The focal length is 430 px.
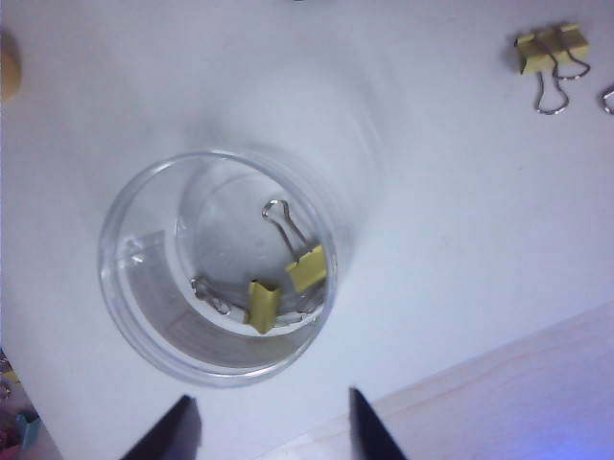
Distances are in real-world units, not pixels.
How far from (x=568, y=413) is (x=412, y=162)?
0.664 feet

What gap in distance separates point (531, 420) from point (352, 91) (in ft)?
0.79

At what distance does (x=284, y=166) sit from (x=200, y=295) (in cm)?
8.9

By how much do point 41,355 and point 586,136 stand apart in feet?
1.07

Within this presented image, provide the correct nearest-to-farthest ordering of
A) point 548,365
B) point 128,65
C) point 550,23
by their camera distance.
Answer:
point 550,23 < point 128,65 < point 548,365

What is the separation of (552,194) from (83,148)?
0.804 feet

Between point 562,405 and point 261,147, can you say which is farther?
point 562,405

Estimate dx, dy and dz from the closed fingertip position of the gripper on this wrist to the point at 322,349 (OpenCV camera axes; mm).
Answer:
(13, 28, 146)

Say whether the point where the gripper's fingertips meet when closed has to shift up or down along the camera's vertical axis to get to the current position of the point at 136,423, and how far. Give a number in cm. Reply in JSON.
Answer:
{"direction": "down", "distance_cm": 8.1}

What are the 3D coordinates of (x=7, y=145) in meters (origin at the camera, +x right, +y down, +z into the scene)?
(-0.178, -0.050, 0.252)

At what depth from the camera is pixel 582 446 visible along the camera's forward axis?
28.4 cm

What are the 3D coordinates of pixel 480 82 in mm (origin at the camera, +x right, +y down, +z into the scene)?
(76, -69, 203)

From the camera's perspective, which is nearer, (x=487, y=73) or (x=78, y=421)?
(x=487, y=73)

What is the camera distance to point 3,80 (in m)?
0.24

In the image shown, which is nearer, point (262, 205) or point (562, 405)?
point (262, 205)

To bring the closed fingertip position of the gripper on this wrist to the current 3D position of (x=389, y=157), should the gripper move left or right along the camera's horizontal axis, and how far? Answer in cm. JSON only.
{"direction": "right", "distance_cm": 4.6}

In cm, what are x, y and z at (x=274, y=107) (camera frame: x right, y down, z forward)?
(-2.0, -6.3, 22.1)

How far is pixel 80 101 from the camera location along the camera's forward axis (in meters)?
0.24

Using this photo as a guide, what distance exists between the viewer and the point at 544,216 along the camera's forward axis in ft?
0.68

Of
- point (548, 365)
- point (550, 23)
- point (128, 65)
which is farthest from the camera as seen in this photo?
point (548, 365)

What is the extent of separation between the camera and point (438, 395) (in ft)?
0.97

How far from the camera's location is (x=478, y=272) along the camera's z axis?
21.8 cm

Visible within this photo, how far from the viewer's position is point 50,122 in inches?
9.65

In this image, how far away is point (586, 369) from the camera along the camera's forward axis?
27.5cm

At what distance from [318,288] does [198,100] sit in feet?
0.39

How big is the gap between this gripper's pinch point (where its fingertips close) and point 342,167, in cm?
14.6

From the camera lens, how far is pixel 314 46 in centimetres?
21.3
